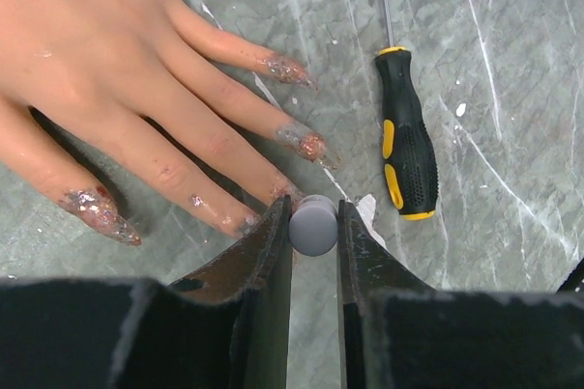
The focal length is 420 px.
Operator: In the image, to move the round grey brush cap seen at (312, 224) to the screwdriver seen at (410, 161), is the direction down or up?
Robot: up
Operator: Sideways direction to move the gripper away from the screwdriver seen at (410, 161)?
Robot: left
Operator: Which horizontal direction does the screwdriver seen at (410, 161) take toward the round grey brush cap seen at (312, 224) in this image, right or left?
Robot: left
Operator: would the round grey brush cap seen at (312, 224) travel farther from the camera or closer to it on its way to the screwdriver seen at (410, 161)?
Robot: farther
